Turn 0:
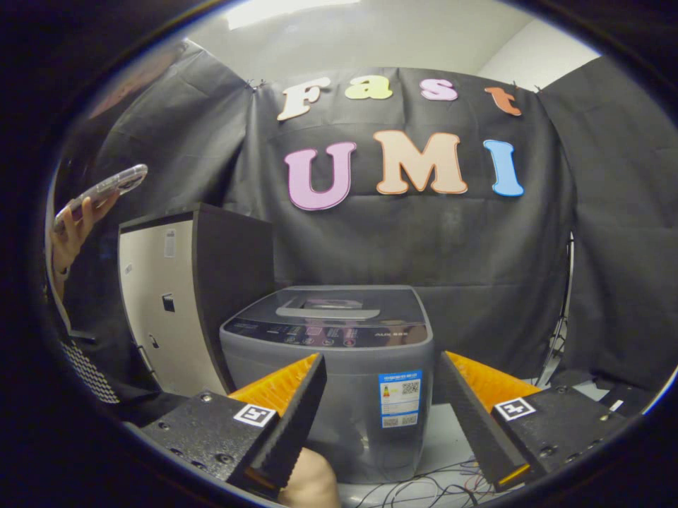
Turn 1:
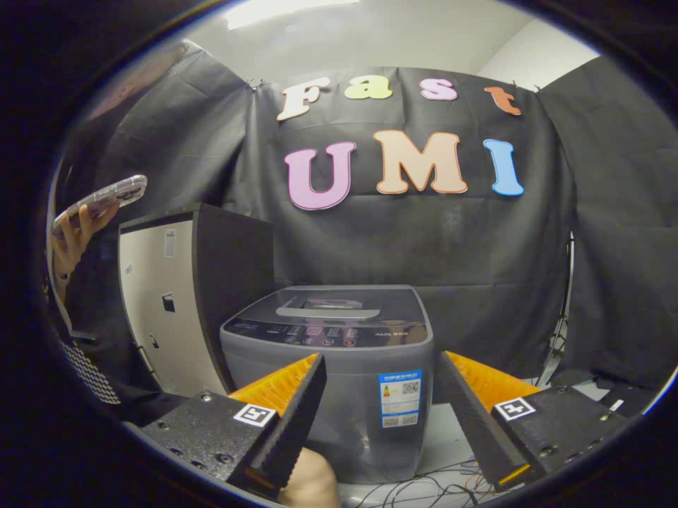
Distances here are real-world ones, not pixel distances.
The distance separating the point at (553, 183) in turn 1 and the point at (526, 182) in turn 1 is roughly 7.9 centimeters.
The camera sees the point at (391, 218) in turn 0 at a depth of 34.1 centimeters.
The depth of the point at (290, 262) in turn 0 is 39.3 centimeters.
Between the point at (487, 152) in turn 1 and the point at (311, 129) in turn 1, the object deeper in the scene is the point at (311, 129) in turn 1.
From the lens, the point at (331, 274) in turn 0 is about 37.1 centimeters away.
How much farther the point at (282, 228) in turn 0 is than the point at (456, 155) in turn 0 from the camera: 8.4 centimeters.
